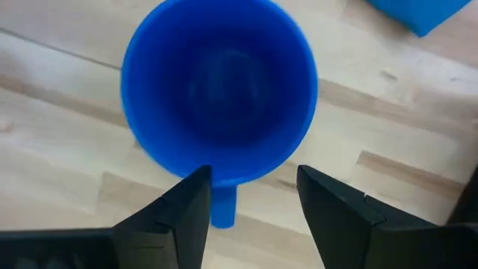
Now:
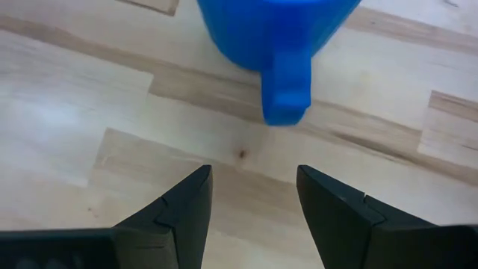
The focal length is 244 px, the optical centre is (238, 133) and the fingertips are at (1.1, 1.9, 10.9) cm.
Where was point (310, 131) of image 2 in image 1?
[263, 181]
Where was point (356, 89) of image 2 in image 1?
[302, 148]
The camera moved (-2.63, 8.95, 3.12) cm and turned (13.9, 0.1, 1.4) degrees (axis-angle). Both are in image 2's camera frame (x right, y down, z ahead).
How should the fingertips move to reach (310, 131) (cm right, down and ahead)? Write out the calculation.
In image 1: (263, 181)
Lens distortion: small
With the camera's turn undone = (263, 181) rotated by (-13.9, -0.1, -1.4) degrees = (267, 246)
Shift in y = 246 − 131 = 115 px
Pixels from centre = 246 − 133 = 113 px
Depth = (focal length × move down − pixels from centre × move ahead) ÷ shift = (244 × 8.95 − 113 × 3.12) ÷ 115 = (2183.8 − 352.56) ÷ 115 = 1831.24 ÷ 115 = 15.9 cm
Right of the camera = (x − centre x) × depth ÷ focal length = (310 − 238) × 15.9 ÷ 244 = 4.7 cm
Down from the camera = (y − centre y) × depth ÷ focal length = (131 − 133) × 15.9 ÷ 244 = -0.1 cm
Offset = (right, down, depth) − fingertips = (4.7, -0.1, 15.9) − (1.1, 1.9, 10.9) = (3.6, -2.0, 5.0) cm
Between the fingers? no
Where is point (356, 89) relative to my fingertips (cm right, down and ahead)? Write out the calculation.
In image 1: (302, 148)
Lens distortion: small
With the camera's turn undone = (302, 148) rotated by (-13.9, -0.1, -1.4) degrees = (306, 208)
Shift in y = 208 − 89 = 119 px
Pixels from centre = 208 − 133 = 75 px
Depth = (focal length × move down − pixels from centre × move ahead) ÷ shift = (244 × 8.95 − 75 × 3.12) ÷ 119 = (2183.8 − 234) ÷ 119 = 1949.8 ÷ 119 = 16.4 cm
Right of the camera = (x − centre x) × depth ÷ focal length = (356 − 238) × 16.4 ÷ 244 = 7.9 cm
Down from the camera = (y − centre y) × depth ÷ focal length = (89 − 133) × 16.4 ÷ 244 = -3.0 cm
Offset = (right, down, depth) − fingertips = (7.9, -3.0, 16.4) − (1.1, 1.9, 10.9) = (6.8, -4.9, 5.5) cm
Between the fingers? no
